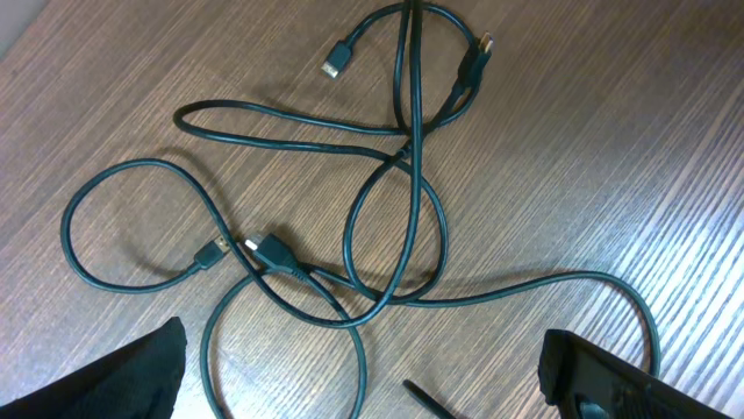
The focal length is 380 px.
Do I correct left or right to get aligned with the small plug near <340, 57>?

left

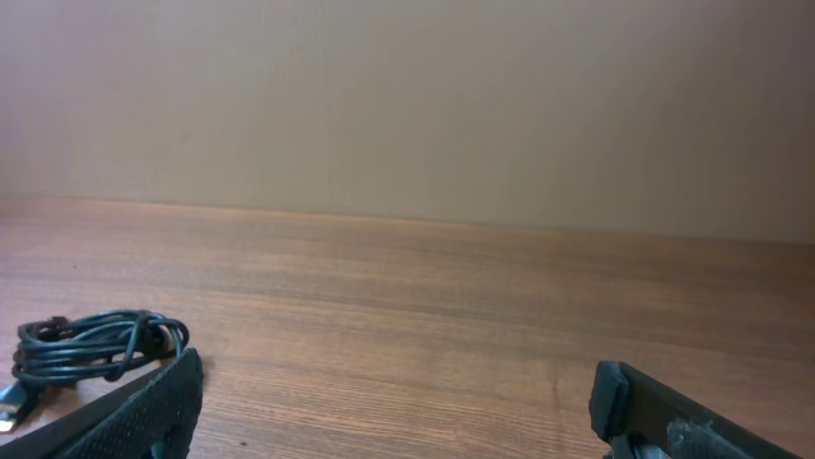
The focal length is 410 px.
Do I correct left or right to get aligned with the small plug near <21, 407>?

left

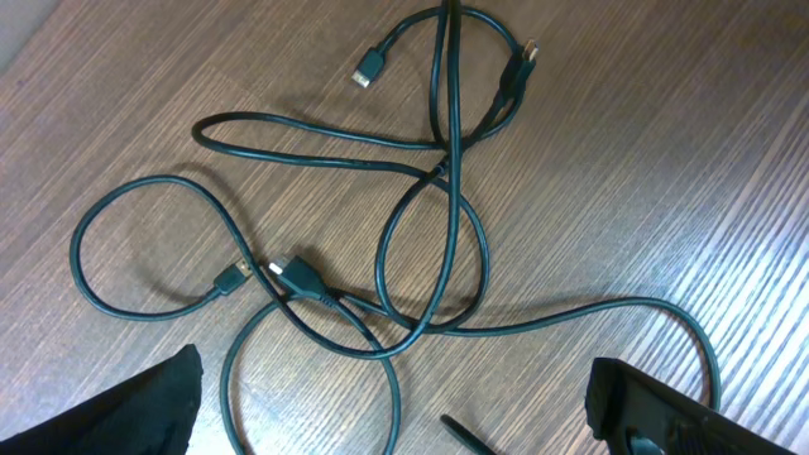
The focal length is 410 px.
Do I correct left or right to get aligned with the small plug near <372, 63>?

left

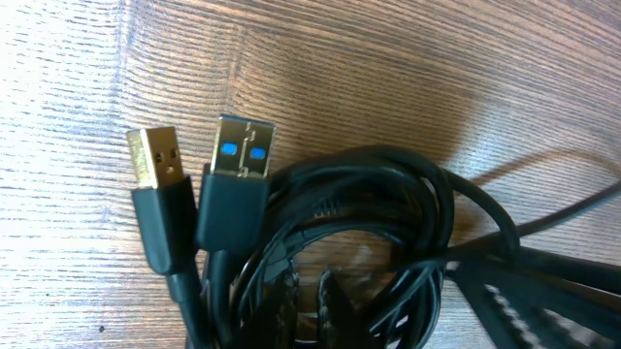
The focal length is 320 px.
Do I correct left or right to get aligned with the gold USB plug near <160, 159>?

left

